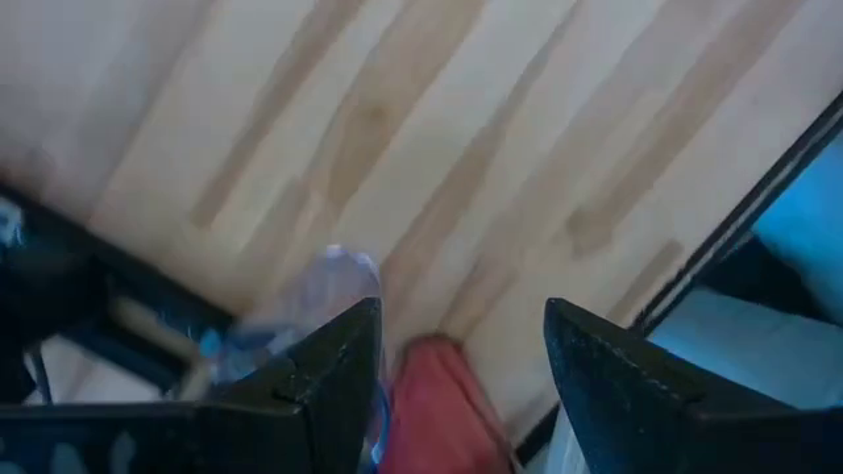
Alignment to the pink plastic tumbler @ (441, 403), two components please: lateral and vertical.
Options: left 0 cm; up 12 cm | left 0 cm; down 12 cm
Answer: left 0 cm; down 12 cm
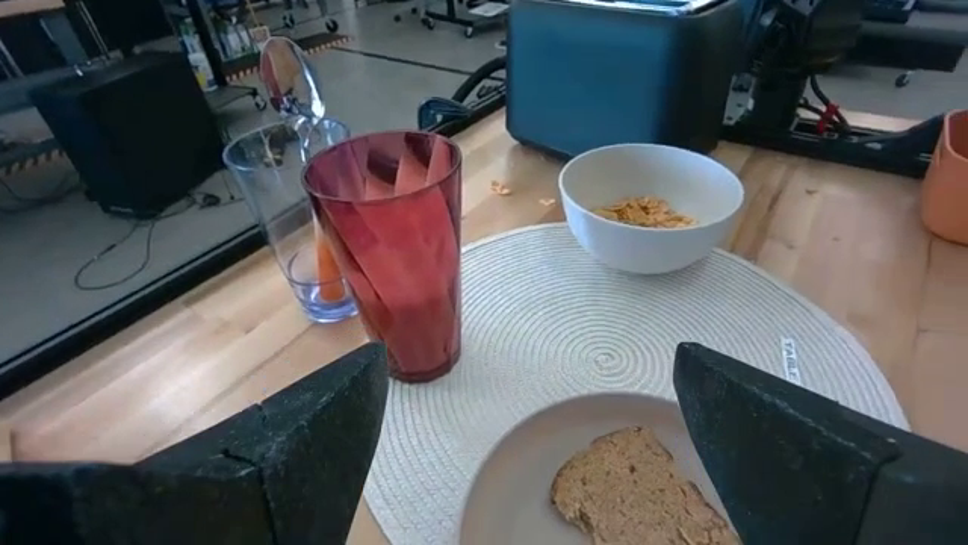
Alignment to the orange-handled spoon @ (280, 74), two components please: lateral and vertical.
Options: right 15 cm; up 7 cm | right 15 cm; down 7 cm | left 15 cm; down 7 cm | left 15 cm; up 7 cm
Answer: left 15 cm; up 7 cm
